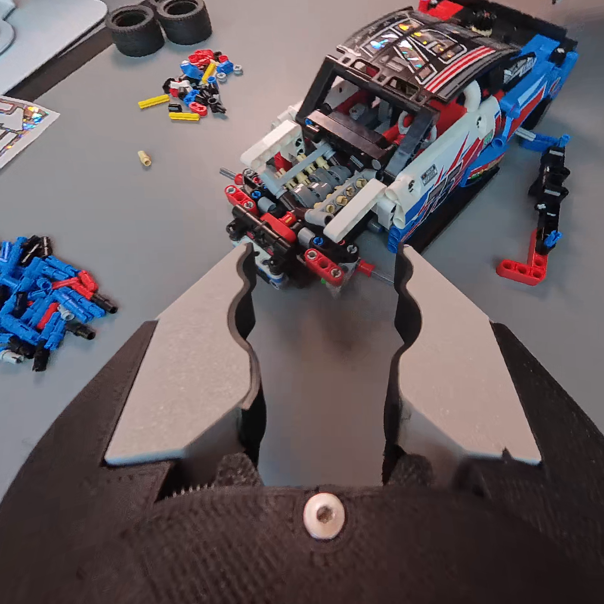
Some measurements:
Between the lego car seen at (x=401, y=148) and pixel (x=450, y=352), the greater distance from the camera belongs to the lego car seen at (x=401, y=148).
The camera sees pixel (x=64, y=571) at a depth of 2.1 inches.
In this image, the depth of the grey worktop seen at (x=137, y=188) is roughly 9.5 inches.
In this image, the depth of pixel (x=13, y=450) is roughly 6.9 inches.
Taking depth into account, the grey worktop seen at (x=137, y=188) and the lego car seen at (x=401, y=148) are 7.0 inches apart.
